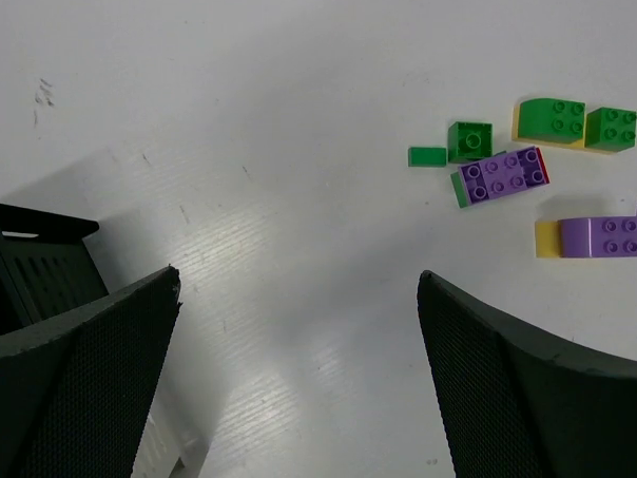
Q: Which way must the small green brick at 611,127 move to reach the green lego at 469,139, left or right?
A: Left
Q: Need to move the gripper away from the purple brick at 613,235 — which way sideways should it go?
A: Left
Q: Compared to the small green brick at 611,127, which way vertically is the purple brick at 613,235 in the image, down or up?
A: Down
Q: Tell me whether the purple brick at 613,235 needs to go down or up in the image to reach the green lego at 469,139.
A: Up
